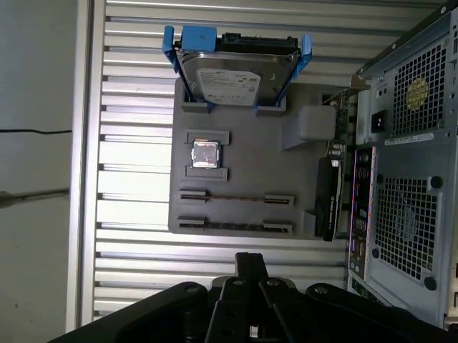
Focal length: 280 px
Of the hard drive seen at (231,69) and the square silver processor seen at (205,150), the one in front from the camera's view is the hard drive.
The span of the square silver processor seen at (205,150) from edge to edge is 35 millimetres.
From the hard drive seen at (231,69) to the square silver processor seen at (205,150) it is 129 millimetres.
